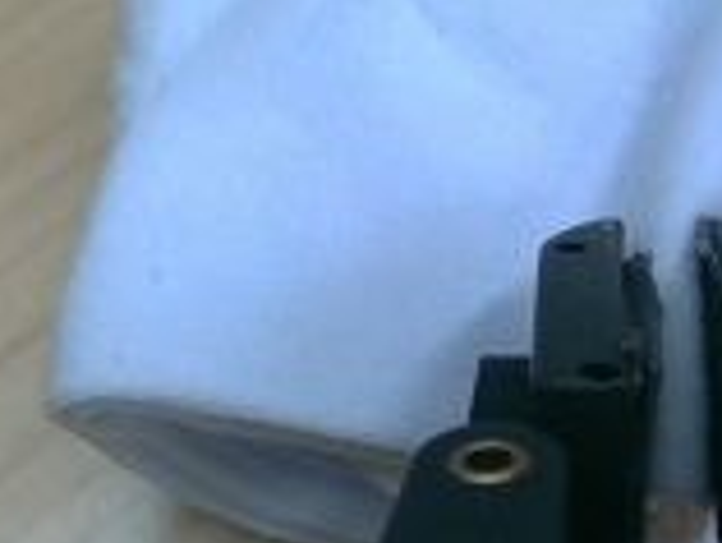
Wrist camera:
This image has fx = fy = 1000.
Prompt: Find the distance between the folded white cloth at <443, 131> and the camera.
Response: 10.8 centimetres.

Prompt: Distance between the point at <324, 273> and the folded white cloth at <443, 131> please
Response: 2.0 centimetres.

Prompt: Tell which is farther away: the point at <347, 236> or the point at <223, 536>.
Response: The point at <223, 536>.

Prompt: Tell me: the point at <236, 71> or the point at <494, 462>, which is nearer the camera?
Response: The point at <494, 462>.

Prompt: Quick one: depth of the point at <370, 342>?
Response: 9.9 centimetres.

